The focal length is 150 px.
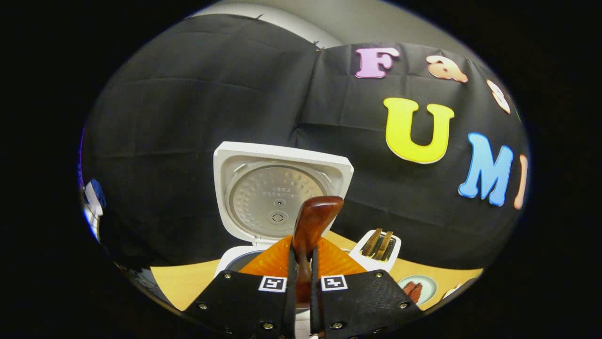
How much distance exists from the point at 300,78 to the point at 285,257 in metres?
1.11

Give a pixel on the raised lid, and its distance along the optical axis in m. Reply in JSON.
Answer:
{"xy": [277, 196], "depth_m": 0.256}

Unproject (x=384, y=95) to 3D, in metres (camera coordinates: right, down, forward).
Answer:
(0.398, -0.417, 0.569)

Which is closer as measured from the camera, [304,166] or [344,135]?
[304,166]

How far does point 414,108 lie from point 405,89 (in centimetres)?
12.8

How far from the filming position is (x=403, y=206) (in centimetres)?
54.1

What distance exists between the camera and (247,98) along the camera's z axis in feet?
2.57

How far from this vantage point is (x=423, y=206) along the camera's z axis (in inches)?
18.88

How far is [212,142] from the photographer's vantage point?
752 millimetres

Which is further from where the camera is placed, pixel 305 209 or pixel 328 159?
pixel 328 159

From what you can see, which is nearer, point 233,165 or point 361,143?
point 233,165

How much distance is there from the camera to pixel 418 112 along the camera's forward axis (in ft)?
1.58

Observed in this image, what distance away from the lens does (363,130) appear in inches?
25.69

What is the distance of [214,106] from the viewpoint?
2.264 feet

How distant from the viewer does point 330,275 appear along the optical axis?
74 millimetres

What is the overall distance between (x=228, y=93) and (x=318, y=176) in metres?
0.84

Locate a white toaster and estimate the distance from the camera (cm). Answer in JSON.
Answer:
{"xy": [378, 245], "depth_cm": 31.4}

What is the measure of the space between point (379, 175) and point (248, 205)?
577mm

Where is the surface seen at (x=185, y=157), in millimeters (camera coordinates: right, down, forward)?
(-664, -94, 673)
